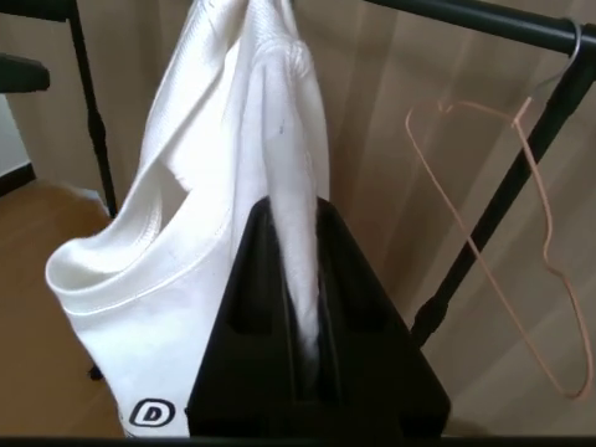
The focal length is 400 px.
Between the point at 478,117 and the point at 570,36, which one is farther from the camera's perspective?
the point at 478,117

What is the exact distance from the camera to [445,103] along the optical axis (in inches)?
26.07

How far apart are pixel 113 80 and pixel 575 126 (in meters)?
0.978

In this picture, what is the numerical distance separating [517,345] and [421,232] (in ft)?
1.118

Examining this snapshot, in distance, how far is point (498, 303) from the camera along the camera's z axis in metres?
0.874

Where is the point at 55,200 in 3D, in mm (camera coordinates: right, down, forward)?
(-1046, -99, 1641)

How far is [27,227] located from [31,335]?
51.2cm

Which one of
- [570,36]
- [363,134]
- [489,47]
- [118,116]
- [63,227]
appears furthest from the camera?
[63,227]

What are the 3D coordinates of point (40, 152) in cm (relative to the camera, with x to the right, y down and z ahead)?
(-104.8, -29.1, 154.2)

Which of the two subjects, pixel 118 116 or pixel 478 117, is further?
pixel 118 116

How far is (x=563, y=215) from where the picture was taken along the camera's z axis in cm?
66.9

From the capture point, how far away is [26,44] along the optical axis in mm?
1109

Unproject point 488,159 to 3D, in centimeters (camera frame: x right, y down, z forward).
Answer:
(31.2, -10.5, 68.7)

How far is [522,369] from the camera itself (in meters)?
0.947

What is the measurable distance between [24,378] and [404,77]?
1286 millimetres

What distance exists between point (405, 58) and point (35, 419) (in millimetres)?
1273

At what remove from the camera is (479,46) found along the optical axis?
1.908 feet

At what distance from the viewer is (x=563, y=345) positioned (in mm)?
818

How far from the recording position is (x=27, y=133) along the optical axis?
149.7 centimetres

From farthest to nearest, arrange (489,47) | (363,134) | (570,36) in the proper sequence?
(363,134) > (489,47) > (570,36)

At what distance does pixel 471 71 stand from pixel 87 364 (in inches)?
49.22

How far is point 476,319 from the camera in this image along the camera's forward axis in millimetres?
941

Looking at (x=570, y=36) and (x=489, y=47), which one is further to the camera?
(x=489, y=47)
